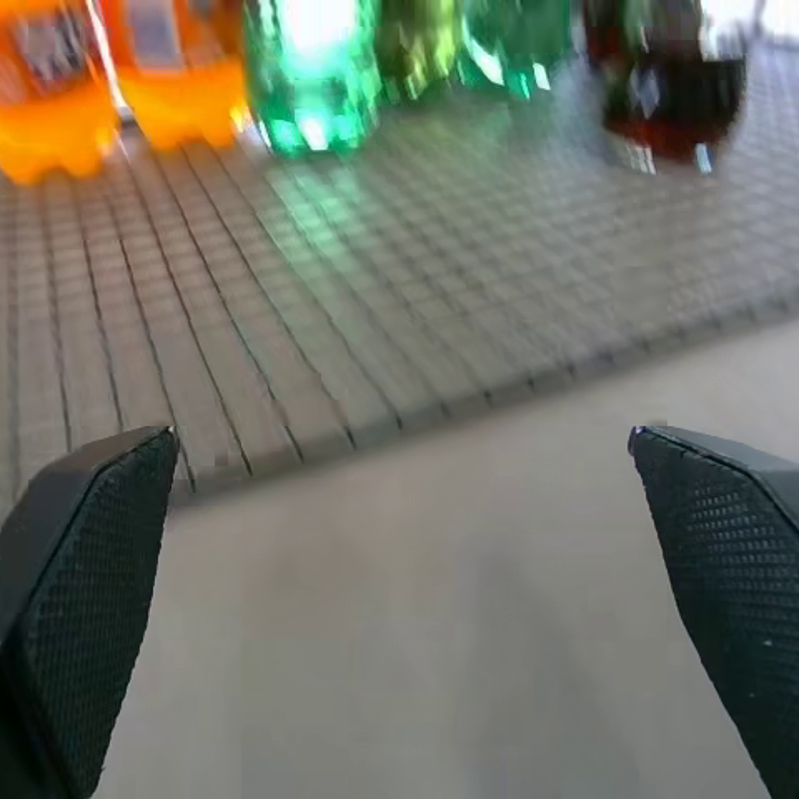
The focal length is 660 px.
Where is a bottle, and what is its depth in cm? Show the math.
Position in the image: (308, 50)
Opposite edges: (247, 77), (378, 77)
Apparent size = 378 - 247 = 131 px
Real size ≈ 5.9 cm
Depth = focal length * real size / apparent size = 660 * 5.9 / 131 = 29.7 cm
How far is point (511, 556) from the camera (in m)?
0.137
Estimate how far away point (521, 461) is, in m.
0.160
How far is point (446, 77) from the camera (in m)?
0.352
